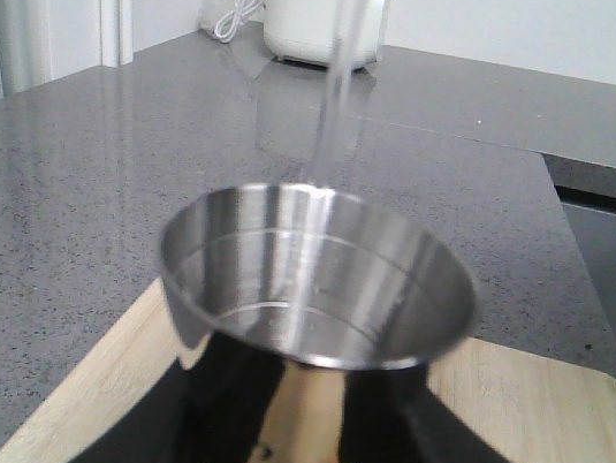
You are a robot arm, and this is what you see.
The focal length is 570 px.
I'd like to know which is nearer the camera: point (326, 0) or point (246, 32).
point (326, 0)
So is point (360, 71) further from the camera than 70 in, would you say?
No
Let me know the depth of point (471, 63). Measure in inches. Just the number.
47.9
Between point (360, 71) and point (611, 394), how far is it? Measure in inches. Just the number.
31.0
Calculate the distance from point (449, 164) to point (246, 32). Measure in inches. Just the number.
27.0
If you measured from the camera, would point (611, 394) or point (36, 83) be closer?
point (611, 394)
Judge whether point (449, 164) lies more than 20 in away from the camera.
Yes
